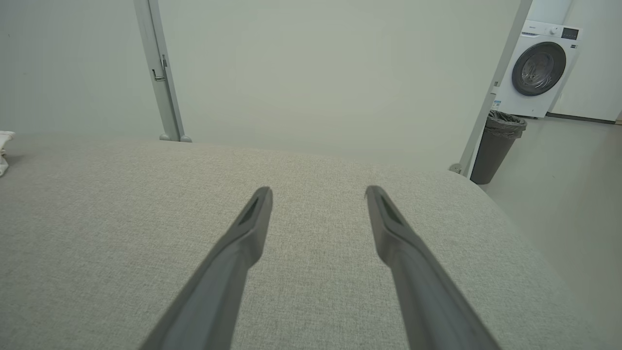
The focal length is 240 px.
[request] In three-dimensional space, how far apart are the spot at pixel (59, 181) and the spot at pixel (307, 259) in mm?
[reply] approx 355mm
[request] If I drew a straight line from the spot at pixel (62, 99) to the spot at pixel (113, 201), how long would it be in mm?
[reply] That's roughly 781mm.
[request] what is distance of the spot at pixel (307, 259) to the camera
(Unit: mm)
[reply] 240mm.
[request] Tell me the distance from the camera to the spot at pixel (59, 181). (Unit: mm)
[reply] The depth is 313mm.
